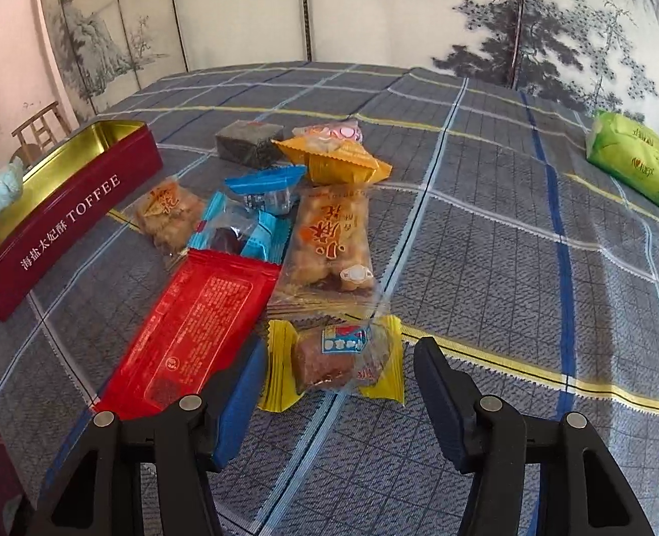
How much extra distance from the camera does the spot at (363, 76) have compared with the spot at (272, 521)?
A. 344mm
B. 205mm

A.

